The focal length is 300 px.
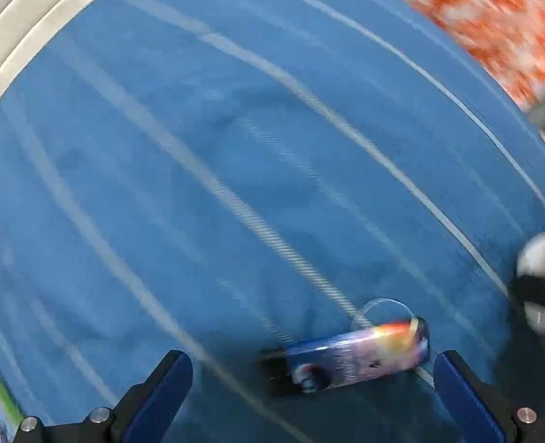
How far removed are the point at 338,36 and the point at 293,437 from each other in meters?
0.225

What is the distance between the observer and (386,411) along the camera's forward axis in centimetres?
11.5

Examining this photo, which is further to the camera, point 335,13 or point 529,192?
point 335,13

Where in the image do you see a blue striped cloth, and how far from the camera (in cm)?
(212,155), 14.3 cm

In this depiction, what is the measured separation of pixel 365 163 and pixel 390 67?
0.219ft

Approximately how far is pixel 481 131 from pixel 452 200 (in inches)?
2.08

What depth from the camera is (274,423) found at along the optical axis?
119mm

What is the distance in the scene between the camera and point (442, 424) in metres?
0.110

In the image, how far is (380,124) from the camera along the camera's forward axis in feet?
0.456

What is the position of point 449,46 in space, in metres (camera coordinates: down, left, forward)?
(-0.126, -0.112, 0.147)

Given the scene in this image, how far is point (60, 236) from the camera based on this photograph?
0.473 feet

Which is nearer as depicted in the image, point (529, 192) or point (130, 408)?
point (130, 408)

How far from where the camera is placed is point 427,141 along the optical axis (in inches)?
5.34

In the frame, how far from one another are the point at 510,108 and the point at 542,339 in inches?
6.03

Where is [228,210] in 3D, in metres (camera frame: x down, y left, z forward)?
(-0.005, 0.021, 0.137)

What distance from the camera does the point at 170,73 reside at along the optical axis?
0.154m

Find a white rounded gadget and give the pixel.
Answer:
[544,252]

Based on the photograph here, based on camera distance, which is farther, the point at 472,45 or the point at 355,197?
the point at 472,45

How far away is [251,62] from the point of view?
151 mm

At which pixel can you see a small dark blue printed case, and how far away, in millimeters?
[352,362], 113 millimeters
